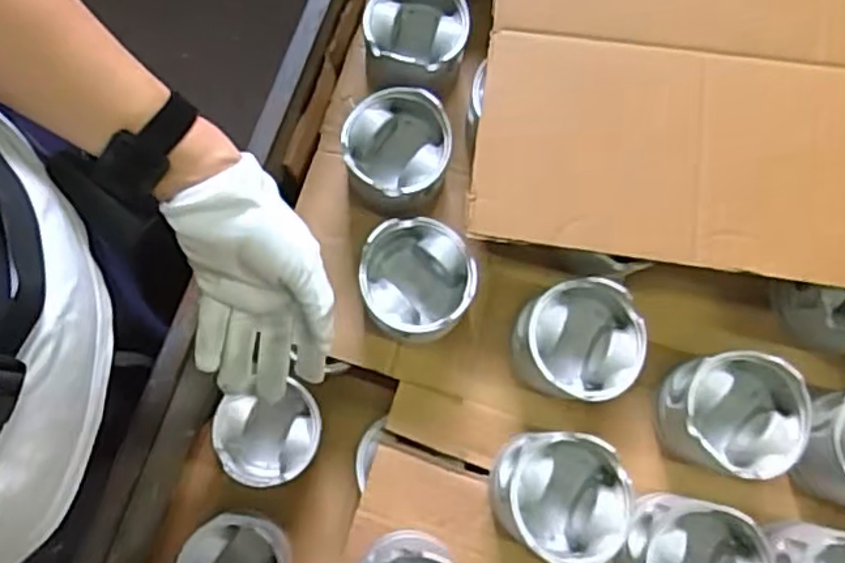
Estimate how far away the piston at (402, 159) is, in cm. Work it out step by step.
Edge pixels: (397, 86), (397, 215)
Actual size ≈ 11.5 cm
Apparent size = 215 - 86 = 129 px
Focal length ≈ 760 px
Distance = focal length × actual size / apparent size = 760 × 11.5 / 129 = 67.8 cm
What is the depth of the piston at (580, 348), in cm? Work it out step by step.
Edge pixels: (511, 340), (648, 340)
Actual size ≈ 11.3 cm
Apparent size = 648 - 511 = 137 px
Distance = focal length × actual size / apparent size = 760 × 11.3 / 137 = 62.7 cm
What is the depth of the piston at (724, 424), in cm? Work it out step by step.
Edge pixels: (657, 416), (812, 416)
Actual size ≈ 12.5 cm
Apparent size = 812 - 657 = 155 px
Distance = focal length × actual size / apparent size = 760 × 12.5 / 155 = 61.3 cm
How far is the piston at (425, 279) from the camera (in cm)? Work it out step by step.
Edge pixels: (418, 217), (418, 341)
Actual size ≈ 10.6 cm
Apparent size = 341 - 217 = 124 px
Distance = focal length × actual size / apparent size = 760 × 10.6 / 124 = 65.0 cm
